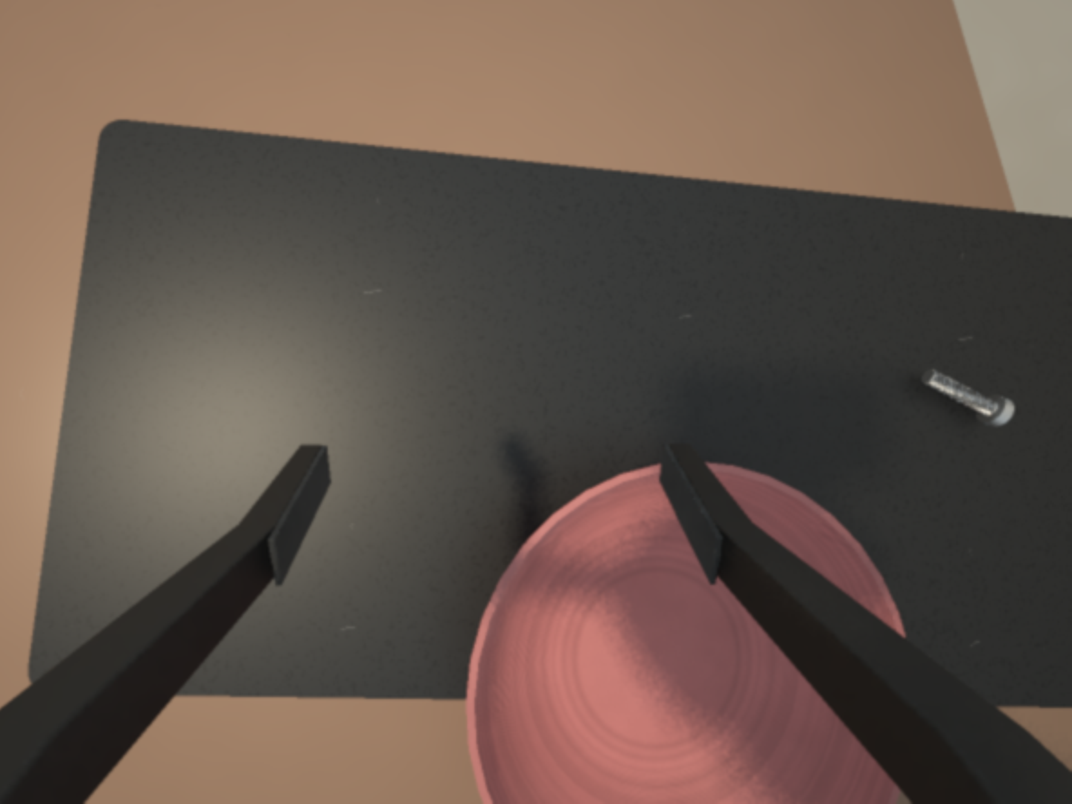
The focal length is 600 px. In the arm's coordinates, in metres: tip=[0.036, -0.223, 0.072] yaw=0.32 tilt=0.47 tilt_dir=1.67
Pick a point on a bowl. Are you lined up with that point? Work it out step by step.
Bowl: pixel (660, 663)
Going straight down, the gripper lands at: (460, 446)
Error right in the picture ≈ 0.091 m
Error up in the picture ≈ -0.098 m
Picture right, in the arm's axes = (cos(yaw), sin(yaw)) = (cos(0.32), sin(0.32)) = (0.949, 0.315)
Picture up, in the arm's axes = (-sin(yaw), cos(yaw)) = (-0.315, 0.949)
Move = error right × picture right + error up × picture up = 0.091 × (0.949, 0.315) + (-0.098) × (-0.315, 0.949) = (0.117, -0.064) m
Target = tip + move = (0.036, -0.223) + (0.117, -0.064) = (0.153, -0.287) m
Distance to move = √(0.117² + (-0.064)²) = 0.133 m
Lined up (within 0.02 m)? 0.133 ≥ 0.02, so no
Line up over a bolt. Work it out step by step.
Bolt: pixel (982, 404)
Going straight down, the gripper lands at: (460, 446)
Error right in the picture ≈ 0.255 m
Error up in the picture ≈ 0.020 m
Picture right, in the arm's axes = (cos(yaw), sin(yaw)) = (cos(0.32), sin(0.32)) = (0.949, 0.315)
Picture up, in the arm's axes = (-sin(yaw), cos(yaw)) = (-0.315, 0.949)
Move = error right × picture right + error up × picture up = 0.255 × (0.949, 0.315) + 0.020 × (-0.315, 0.949) = (0.236, 0.099) m
Target = tip + move = (0.036, -0.223) + (0.236, 0.099) = (0.272, -0.124) m
Distance to move = √(0.236² + 0.099²) = 0.256 m
Lined up already (within 0.02 m)? 0.256 ≥ 0.02, so no
